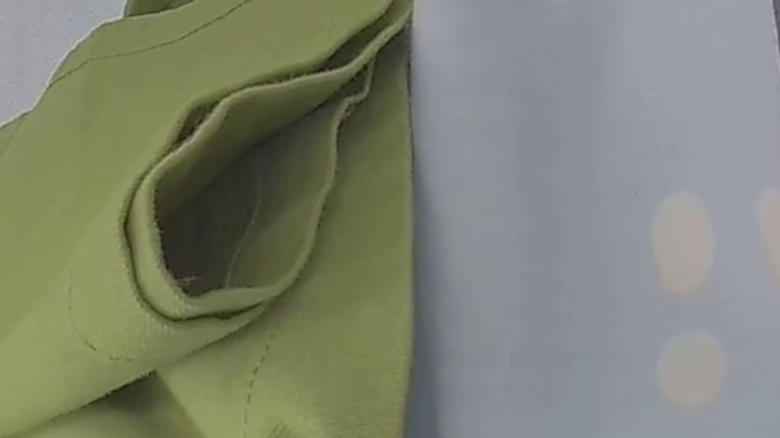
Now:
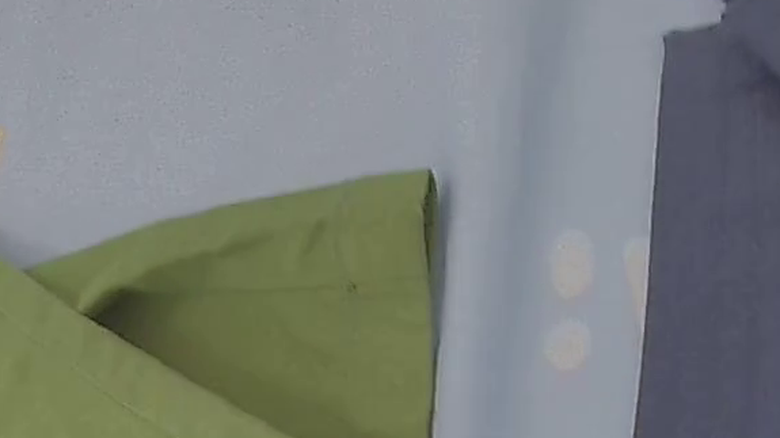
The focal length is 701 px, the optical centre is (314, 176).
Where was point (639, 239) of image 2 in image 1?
[779, 191]
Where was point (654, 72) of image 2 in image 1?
out of view
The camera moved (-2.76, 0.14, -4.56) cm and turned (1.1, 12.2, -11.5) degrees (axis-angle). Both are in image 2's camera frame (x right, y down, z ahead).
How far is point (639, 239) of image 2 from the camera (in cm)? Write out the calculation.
Match in image 1: (779, 191)
Lens distortion: too large to triangulate
Depth ≈ 14.8 cm
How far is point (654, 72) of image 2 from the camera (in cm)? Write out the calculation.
Match in image 1: out of view, so can't triangulate
Depth ≈ 16.6 cm
